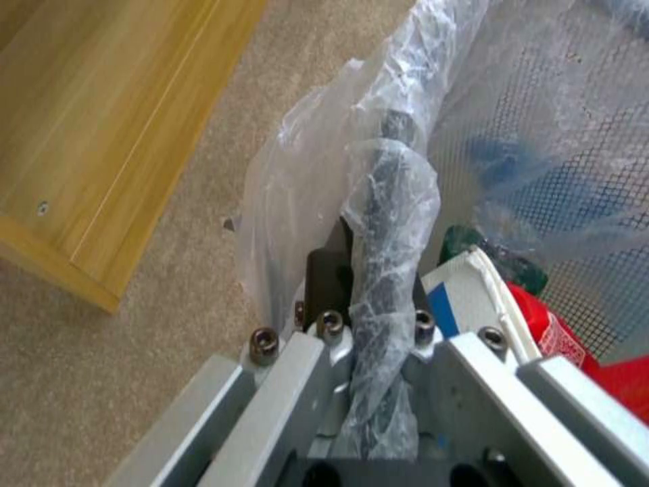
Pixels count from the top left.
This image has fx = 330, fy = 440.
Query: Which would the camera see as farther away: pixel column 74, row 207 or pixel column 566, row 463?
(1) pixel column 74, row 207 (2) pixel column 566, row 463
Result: 1
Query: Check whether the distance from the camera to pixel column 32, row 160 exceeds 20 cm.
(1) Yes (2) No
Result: 1
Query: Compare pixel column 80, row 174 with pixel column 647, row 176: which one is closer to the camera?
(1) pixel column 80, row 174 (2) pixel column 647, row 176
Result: 2
